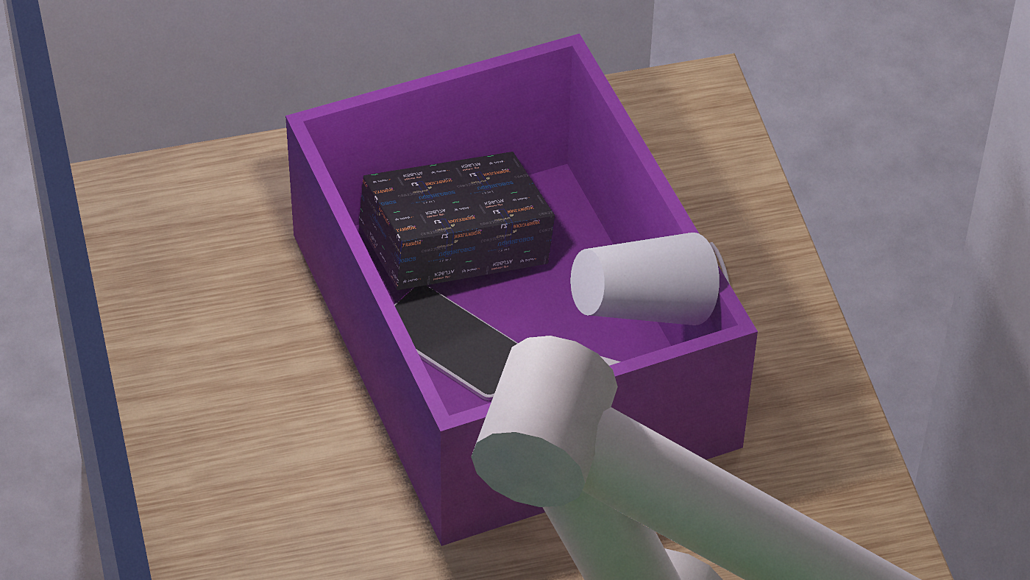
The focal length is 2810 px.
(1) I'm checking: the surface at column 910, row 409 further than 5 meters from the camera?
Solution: No.
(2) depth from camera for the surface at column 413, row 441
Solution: 2.52 meters.
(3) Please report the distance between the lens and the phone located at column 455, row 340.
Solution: 2.67 meters.
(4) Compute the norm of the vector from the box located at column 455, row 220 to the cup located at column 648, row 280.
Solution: 0.26 meters.
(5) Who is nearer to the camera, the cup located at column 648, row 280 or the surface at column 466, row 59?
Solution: The cup located at column 648, row 280.
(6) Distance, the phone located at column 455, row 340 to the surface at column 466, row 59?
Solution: 0.70 meters.
